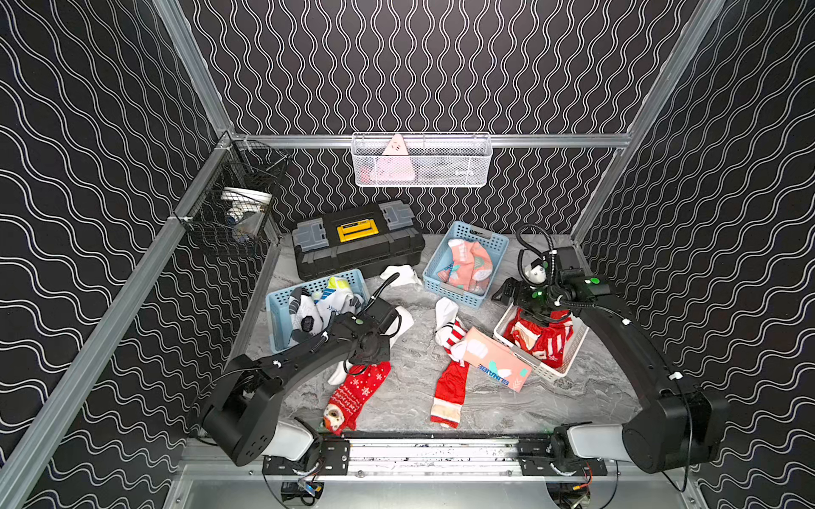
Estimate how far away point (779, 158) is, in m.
0.557
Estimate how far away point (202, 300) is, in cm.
84.7
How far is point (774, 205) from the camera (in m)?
1.041
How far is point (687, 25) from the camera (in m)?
0.740
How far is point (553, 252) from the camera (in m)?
0.651
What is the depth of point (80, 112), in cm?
51.4
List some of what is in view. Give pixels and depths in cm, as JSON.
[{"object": "red white striped sock", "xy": [448, 398], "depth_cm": 84.4}, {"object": "black plastic toolbox", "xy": [384, 234], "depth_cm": 98.6}, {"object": "pink triangle card", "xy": [394, 163], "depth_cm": 91.3}]
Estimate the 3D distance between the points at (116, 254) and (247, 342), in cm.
46.8
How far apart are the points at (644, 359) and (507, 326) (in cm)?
51.0
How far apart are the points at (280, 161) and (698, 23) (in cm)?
109.1
